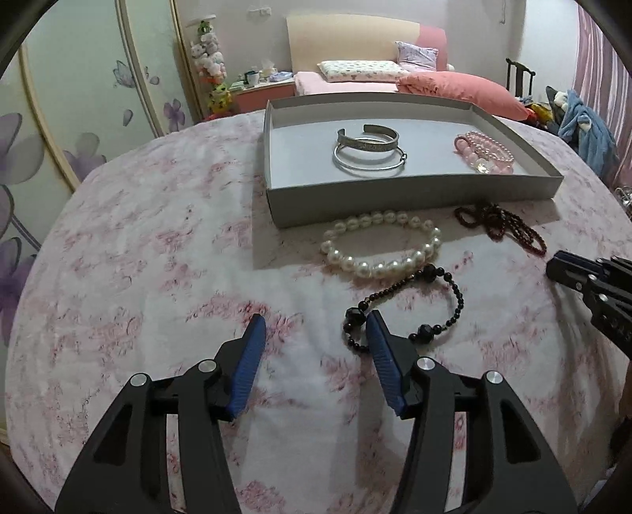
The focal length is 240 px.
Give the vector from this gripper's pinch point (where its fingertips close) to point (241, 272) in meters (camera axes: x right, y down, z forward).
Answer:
(-0.047, -0.025, 0.021)

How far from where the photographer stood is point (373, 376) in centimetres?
10.9

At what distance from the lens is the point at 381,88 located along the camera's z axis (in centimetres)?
130.3

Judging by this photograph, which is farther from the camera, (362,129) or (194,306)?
(362,129)

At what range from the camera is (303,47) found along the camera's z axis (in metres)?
1.448

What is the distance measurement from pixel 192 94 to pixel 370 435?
2346 millimetres

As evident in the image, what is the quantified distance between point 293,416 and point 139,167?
36.8 centimetres

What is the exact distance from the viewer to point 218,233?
174 mm

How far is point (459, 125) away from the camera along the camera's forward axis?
0.284m

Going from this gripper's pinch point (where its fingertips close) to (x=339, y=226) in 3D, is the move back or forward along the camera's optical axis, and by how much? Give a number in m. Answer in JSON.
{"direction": "forward", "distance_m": 0.033}

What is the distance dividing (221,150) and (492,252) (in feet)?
0.975

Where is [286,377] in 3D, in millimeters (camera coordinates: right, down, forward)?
(-15, 60, 111)

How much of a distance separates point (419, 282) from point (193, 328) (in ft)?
0.459

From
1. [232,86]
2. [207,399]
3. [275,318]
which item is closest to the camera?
[207,399]

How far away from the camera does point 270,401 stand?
10.4 centimetres

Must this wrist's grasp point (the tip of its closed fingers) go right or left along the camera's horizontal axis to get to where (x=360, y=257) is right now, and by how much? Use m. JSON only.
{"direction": "right", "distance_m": 0.029}

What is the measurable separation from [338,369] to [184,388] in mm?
75

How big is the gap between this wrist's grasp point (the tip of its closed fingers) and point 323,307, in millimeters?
9

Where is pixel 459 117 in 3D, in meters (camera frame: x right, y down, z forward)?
(0.230, -0.222, 0.291)

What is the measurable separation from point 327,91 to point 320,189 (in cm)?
149.9

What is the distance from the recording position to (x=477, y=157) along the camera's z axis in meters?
0.210

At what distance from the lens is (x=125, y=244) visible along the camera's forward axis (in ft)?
0.585

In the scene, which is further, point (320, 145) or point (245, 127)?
point (245, 127)

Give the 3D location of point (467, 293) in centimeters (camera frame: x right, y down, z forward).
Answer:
(9.6, 2.3, 13.2)

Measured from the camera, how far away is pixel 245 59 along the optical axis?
1499 millimetres

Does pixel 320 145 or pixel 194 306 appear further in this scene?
pixel 320 145

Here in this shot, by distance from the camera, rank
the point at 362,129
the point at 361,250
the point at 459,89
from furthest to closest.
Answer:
the point at 459,89 > the point at 362,129 > the point at 361,250
